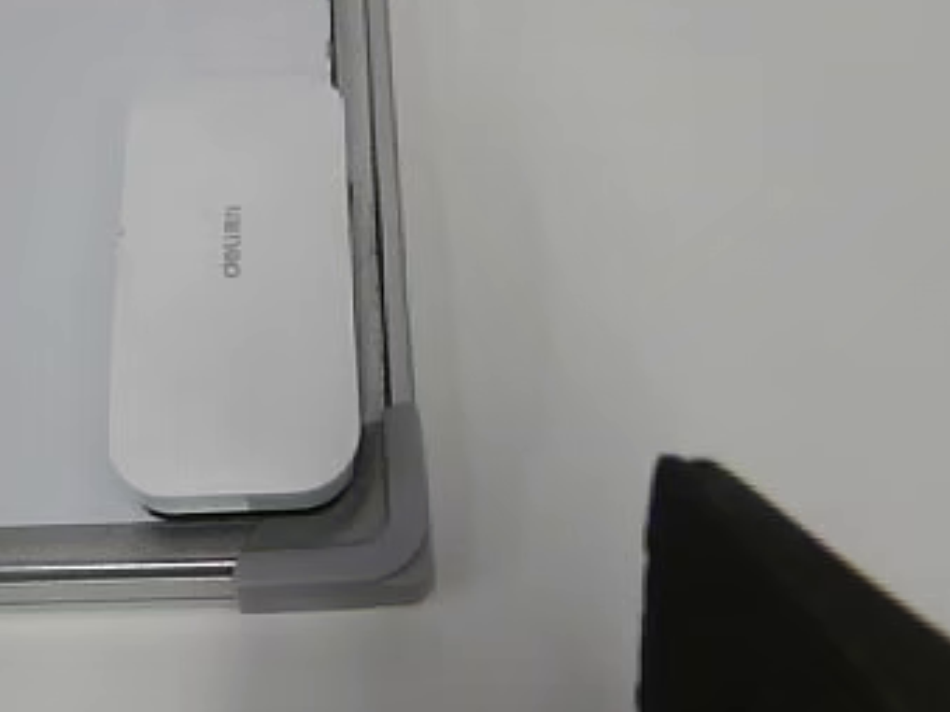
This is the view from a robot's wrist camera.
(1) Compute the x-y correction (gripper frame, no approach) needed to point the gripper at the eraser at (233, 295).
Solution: You'd move 8 millimeters left and 88 millimeters down.
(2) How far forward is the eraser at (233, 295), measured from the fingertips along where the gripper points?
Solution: 239 millimeters along the approach axis.
